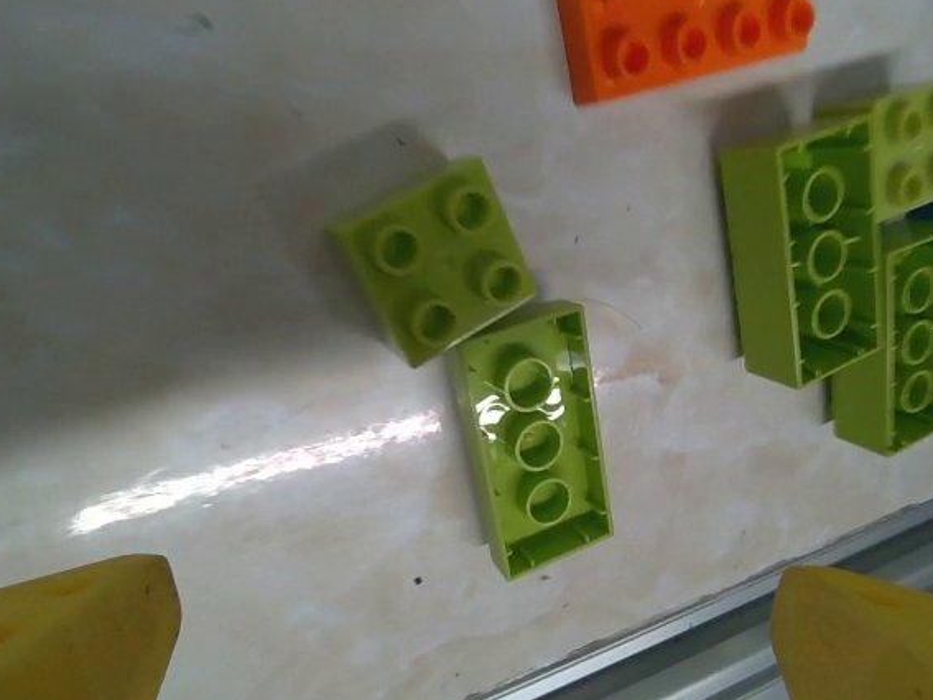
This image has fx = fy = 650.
Prompt: If this image is rotated 90 degrees counterclockwise, would the green brick at (x=894, y=399) end up above or below the gripper?
Response: above

Prompt: To avoid crossing, the arm entering from the image's left edge should take which object, the orange lego at (x=649, y=20) or the green square lego at (x=904, y=129)?
Response: the orange lego

Prompt: Along the image's horizontal, which way should someone push the green brick at (x=894, y=399) to move it toward the orange lego at (x=649, y=20), left or right?
Response: left

